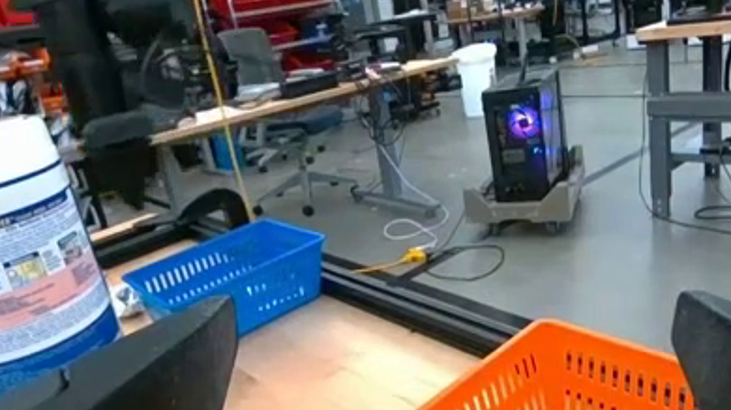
The side-to-side move that centers the gripper on the blue tray located at (268, 278) is 4.7 inches left.
The fingertips would come level with the blue tray located at (268, 278) after a forward move of 14.5 inches.
